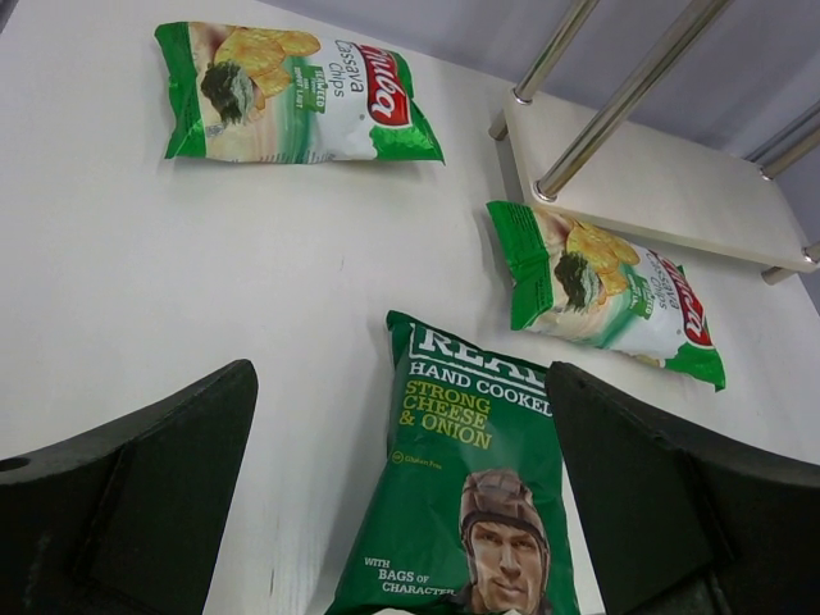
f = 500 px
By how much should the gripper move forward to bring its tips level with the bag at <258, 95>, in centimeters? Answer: The bag at <258, 95>: 36.4cm.
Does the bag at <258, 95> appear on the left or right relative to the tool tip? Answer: Left!
